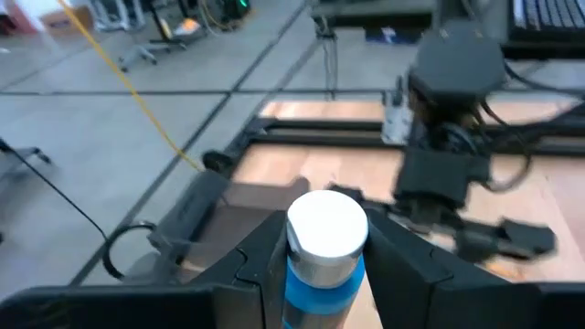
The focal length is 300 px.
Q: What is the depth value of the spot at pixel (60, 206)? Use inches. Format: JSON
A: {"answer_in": 76.4}
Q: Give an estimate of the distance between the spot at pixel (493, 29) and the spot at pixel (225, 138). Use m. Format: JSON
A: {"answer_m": 1.809}
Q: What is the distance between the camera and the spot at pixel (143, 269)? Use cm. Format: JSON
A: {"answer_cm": 37.2}
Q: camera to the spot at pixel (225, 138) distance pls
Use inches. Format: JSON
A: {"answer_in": 87.1}
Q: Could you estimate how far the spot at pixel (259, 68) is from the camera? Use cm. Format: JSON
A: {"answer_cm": 302.4}
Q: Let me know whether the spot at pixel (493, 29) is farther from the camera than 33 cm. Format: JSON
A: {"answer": true}
